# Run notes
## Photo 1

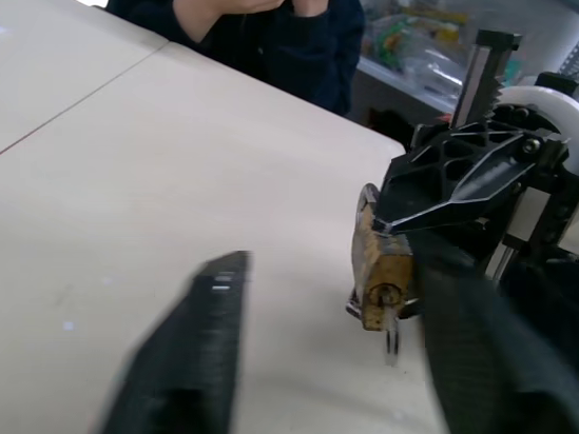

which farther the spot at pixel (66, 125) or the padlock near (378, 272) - The spot at pixel (66, 125).
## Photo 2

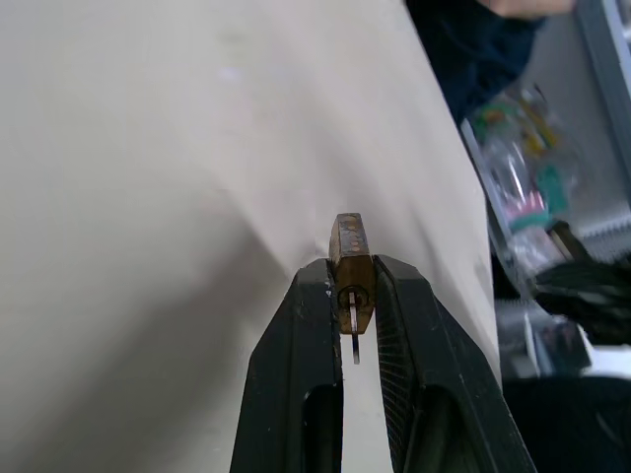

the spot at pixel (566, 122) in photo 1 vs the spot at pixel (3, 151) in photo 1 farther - The spot at pixel (3, 151) in photo 1.
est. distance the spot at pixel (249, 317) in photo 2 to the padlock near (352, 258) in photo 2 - 3.0 cm.
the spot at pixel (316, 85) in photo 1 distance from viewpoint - 70.0 cm.
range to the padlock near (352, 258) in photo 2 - 9.6 cm.
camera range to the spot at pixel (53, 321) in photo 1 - 18.8 cm.
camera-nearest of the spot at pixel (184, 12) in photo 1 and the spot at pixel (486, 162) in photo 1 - The spot at pixel (486, 162) in photo 1.
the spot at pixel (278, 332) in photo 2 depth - 6.9 cm.
